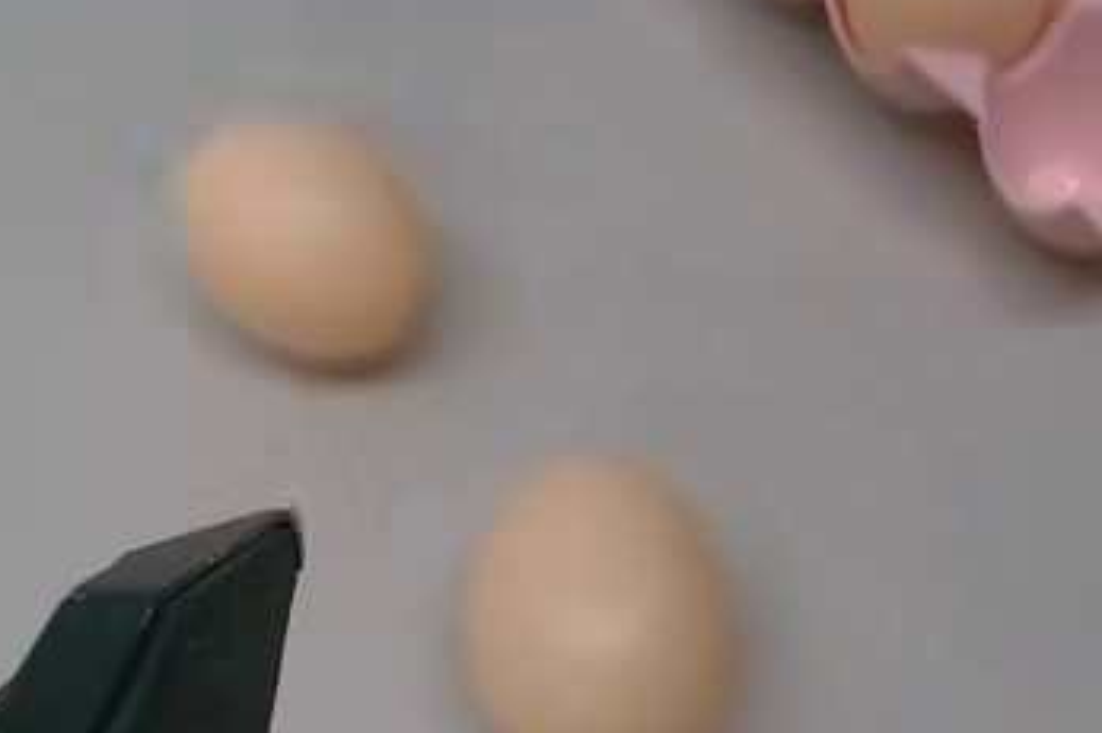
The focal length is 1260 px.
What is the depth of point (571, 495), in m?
0.180
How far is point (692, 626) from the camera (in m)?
0.173
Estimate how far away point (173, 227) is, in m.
0.235
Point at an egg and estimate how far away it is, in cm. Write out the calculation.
Pixel: (600, 616)
Edge pixels: (463, 629), (740, 629)
Apparent span = 740 - 463 = 277 px
Physical span ≈ 3.9 cm
Distance = focal length × physical span / apparent span = 1260 × 3.9 / 277 = 17.7 cm
